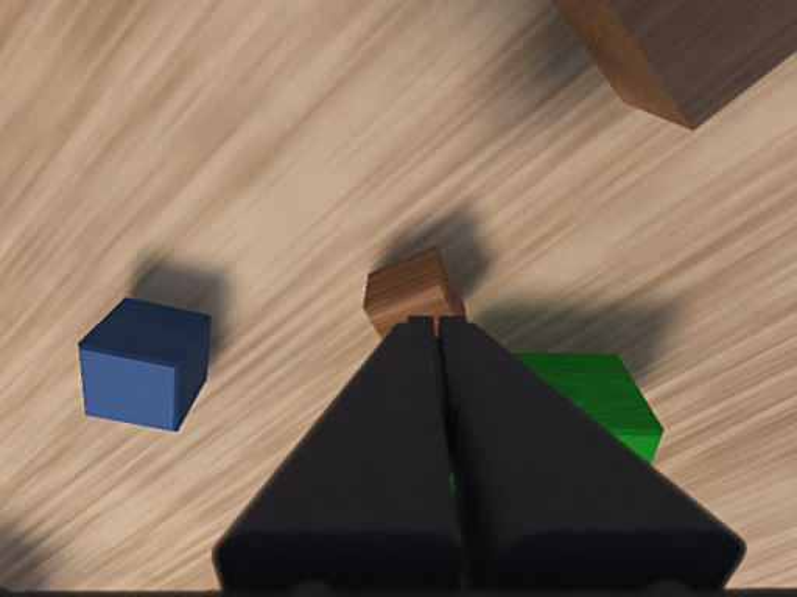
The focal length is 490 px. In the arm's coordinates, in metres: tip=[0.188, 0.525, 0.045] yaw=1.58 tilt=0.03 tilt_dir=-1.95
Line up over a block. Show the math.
Block: pixel (411, 291)
Spot straight below the gripper: (425, 230)
Offset right in the picture ≈ -0.004 m
Offset up in the picture ≈ -0.010 m
Picture right, in the arm's axes = (cos(yaw), sin(yaw)) = (cos(1.58), sin(1.58)) = (-0.009, 1.000)
Picture up, in the arm's axes = (-sin(yaw), cos(yaw)) = (-1.000, -0.009)
Move = offset right · picture right + offset up · picture up = -0.004 · (-0.009, 1.000) + (-0.010) · (-1.000, -0.009) = (0.010, -0.004) m
Goal = tip + move = (0.188, 0.525) + (0.010, -0.004) = (0.198, 0.521) m
Length of the move = √(0.010² + (-0.004)²) = 0.011 m
Lined up before moving (within 0.02 m)? 0.011 < 0.02, so yes
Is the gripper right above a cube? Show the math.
Cube: pixel (145, 364)
Spot straight below the gripper: (425, 230)
Offset right in the picture ≈ -0.089 m
Offset up in the picture ≈ -0.035 m
Picture right, in the arm's axes = (cos(yaw), sin(yaw)) = (cos(1.58), sin(1.58)) = (-0.009, 1.000)
Picture up, in the arm's axes = (-sin(yaw), cos(yaw)) = (-1.000, -0.009)
Move = offset right · picture right + offset up · picture up = -0.089 · (-0.009, 1.000) + (-0.035) · (-1.000, -0.009) = (0.036, -0.089) m
Goal = tip + move = (0.188, 0.525) + (0.036, -0.089) = (0.224, 0.436) m
Length of the move = √(0.036² + (-0.089)²) = 0.096 m
Lined up (within 0.02 m)? 0.096 ≥ 0.02, so no
